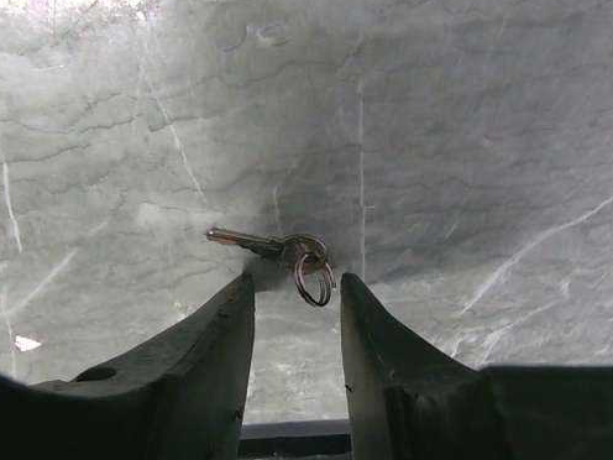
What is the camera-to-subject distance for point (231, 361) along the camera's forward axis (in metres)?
0.110

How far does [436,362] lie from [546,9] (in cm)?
7.3

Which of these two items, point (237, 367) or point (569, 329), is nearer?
point (237, 367)

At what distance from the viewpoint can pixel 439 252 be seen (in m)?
0.146

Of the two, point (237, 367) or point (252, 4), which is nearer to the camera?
point (252, 4)

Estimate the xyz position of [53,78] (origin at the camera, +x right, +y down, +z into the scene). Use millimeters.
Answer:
(-53, -32, 101)

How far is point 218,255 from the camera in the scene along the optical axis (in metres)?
0.142

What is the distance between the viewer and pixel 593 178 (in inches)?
5.01

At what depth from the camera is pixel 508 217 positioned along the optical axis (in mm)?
136

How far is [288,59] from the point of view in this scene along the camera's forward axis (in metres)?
0.101

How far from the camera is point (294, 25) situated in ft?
0.313

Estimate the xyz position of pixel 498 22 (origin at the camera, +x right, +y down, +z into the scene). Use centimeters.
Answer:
(3.9, -4.2, 9.7)

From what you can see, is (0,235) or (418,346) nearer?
(418,346)

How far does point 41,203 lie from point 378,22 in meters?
0.094

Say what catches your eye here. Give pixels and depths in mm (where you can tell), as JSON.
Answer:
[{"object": "ring", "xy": [314, 270]}, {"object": "key", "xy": [250, 240], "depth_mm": 137}]

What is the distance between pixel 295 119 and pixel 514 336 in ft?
0.413

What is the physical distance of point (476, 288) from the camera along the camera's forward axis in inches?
6.27
